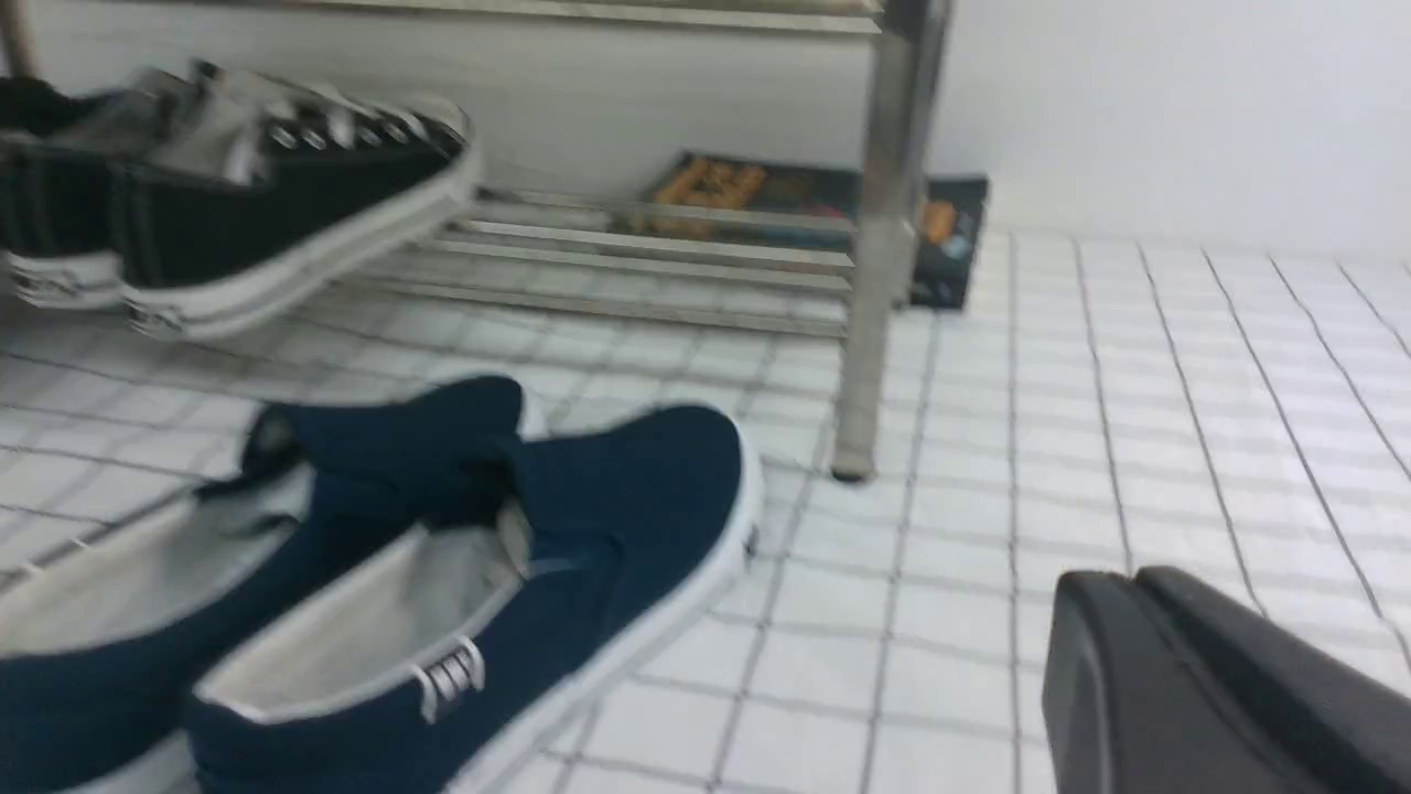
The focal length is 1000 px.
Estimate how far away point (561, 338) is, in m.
0.64
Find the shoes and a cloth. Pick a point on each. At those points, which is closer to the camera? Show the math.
Shoes: at (616, 497), depth: about 39.4 cm
Cloth: at (1156, 441), depth: about 54.4 cm
Compare the depths: 39.4 < 54.4
Closer: shoes
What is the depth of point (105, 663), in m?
0.29
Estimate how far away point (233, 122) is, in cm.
56.3
